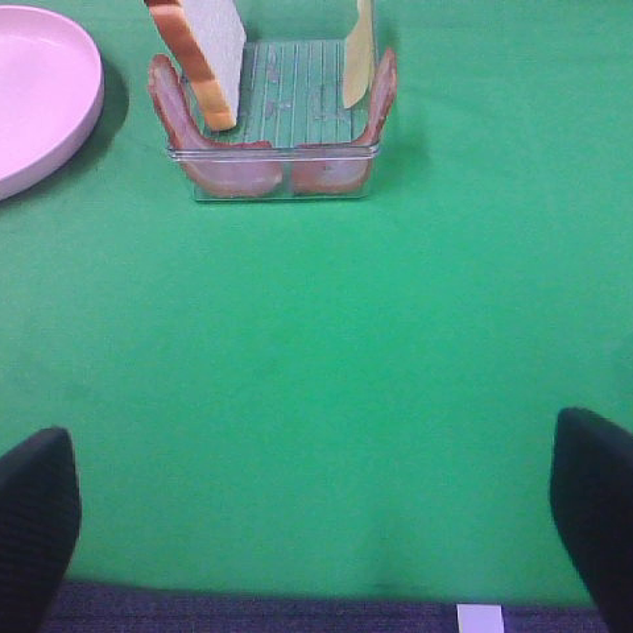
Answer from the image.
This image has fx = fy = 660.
### up/down in my cam frame to face the bread at [203, 32]
[1] down [2] up
[2]

### The bread at [203, 32] sits on which side of the fingers, left or right?
[1] left [2] right
[1]

### Approach-axis distance from fingertips to the bread at [203, 32], please.
[1] 36.3 cm [2] 61.6 cm
[1]

